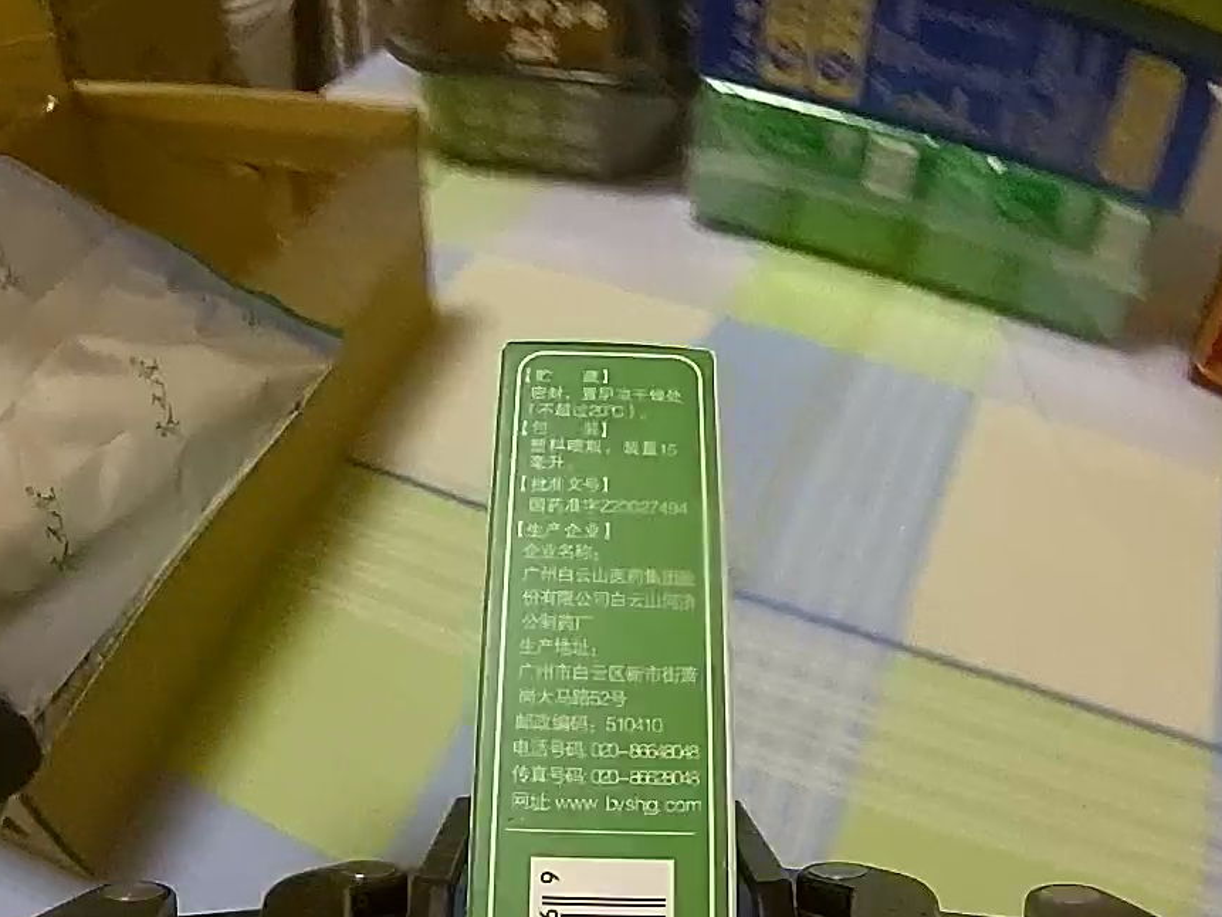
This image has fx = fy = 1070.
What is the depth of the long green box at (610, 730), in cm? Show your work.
Real span ≈ 2.6 cm
Edge pixels: (477, 730), (727, 730)
Apparent span = 727 - 477 = 250 px
Distance = focal length * real span / apparent span = 1070 * 2.6 / 250 = 11.1 cm
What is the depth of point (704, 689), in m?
0.11
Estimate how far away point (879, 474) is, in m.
0.48
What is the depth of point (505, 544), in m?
0.12
